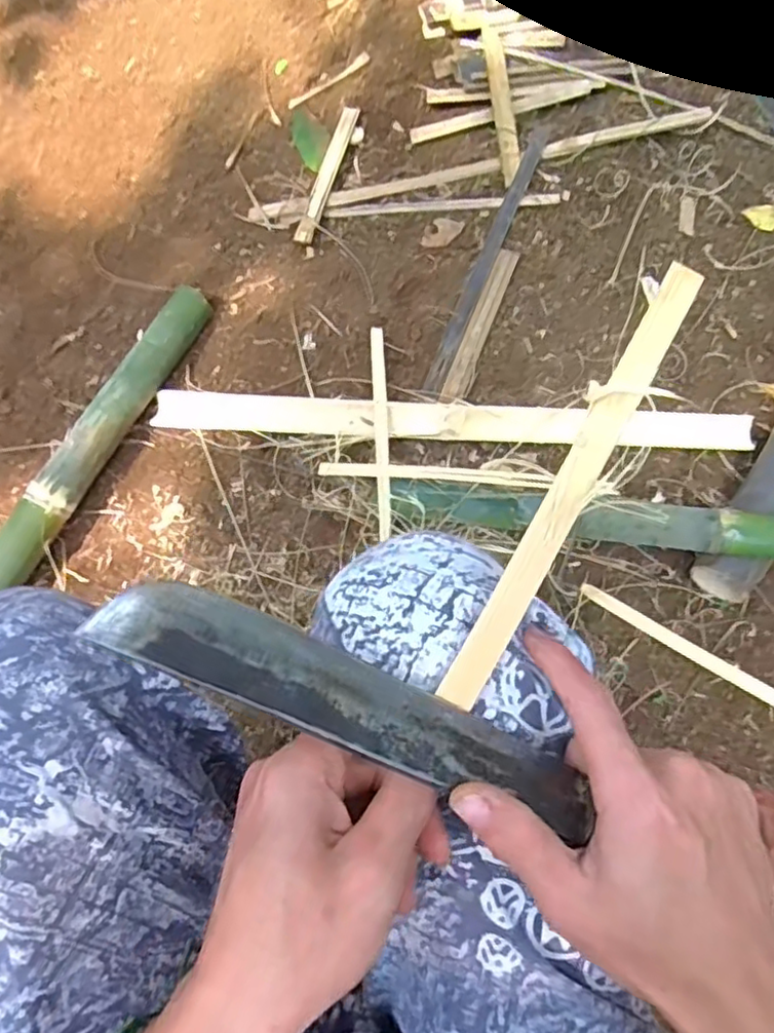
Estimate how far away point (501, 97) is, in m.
0.93
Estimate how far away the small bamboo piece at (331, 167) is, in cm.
97.1
